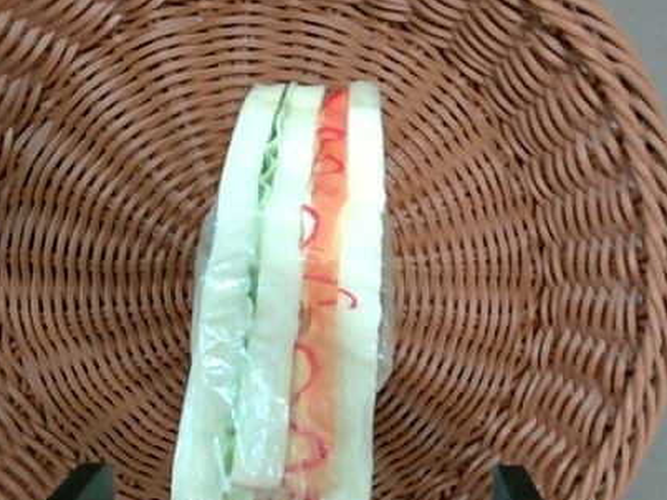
> To center the gripper on the basket located at <548, 111>, go left or right?
right
> Across and up/down, how far is the sandwich located at <288, 343> from where the TCP is pointing? No need to be exact.
left by 5 mm; up by 33 mm
> How far forward of the tool tip is the basket located at <548, 111>, along the tool axis? No need to be exact.
around 82 mm
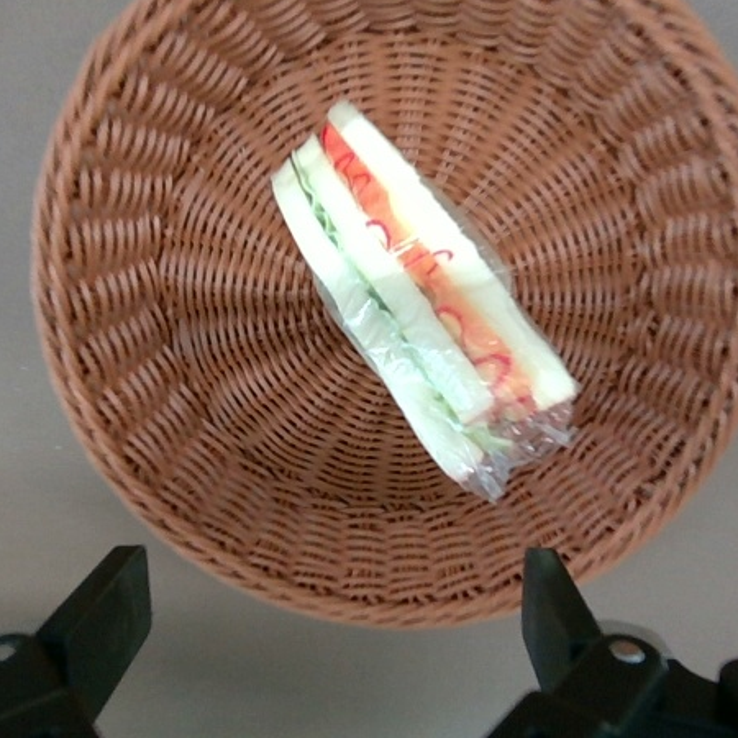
> To center the gripper on the sandwich located at <419, 337>, go left or right?
right
> How far forward of the tool tip is the sandwich located at <419, 337>, along the tool axis? No need to be exact.
around 41 mm
